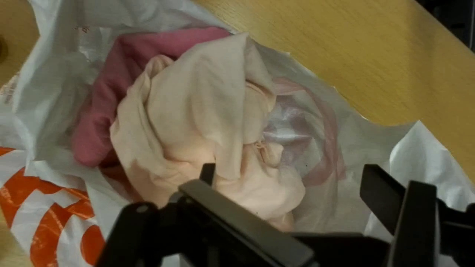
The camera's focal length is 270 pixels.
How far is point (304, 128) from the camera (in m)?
0.318
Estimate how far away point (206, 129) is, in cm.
22.2
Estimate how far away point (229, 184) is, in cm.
24.0
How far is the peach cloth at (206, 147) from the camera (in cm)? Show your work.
True size ≈ 12.5 cm
Endpoints: (125, 172), (262, 131)
Apparent size = √((262 − 125)² + (172 − 131)²) = 143 px
Distance = focal length × true size ÷ apparent size = 270 × 12.5 ÷ 143 = 23.6 cm
